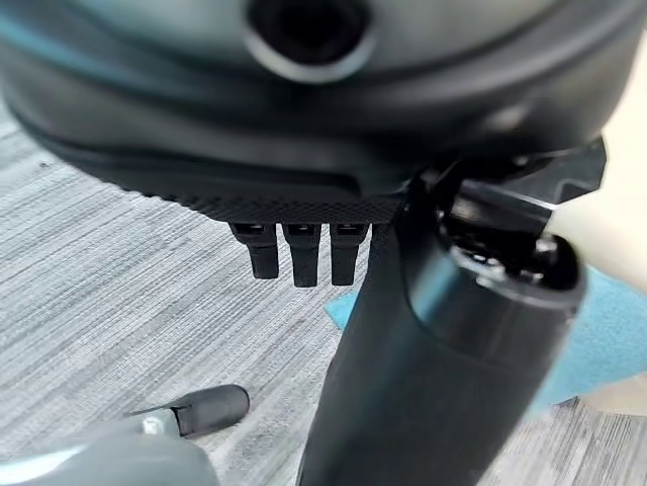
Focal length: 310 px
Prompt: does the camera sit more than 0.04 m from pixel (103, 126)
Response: yes

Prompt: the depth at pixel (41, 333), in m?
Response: approximately 0.515 m

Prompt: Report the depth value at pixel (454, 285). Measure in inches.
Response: approximately 2.5 in

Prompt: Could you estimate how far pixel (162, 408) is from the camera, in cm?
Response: approximately 52.2 cm

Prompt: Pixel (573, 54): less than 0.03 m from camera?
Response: no

